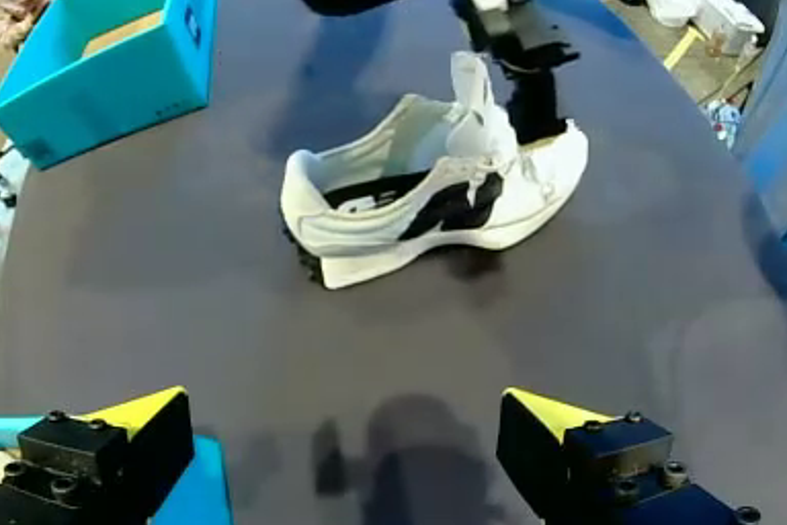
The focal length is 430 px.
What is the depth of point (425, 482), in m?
0.287
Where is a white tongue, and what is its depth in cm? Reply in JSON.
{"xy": [482, 134], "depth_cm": 30.0}
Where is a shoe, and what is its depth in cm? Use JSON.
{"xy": [441, 175], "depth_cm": 30.6}
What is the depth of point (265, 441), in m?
0.320
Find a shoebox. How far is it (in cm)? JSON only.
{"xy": [113, 62], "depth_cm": 43.6}
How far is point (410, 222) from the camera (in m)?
0.328
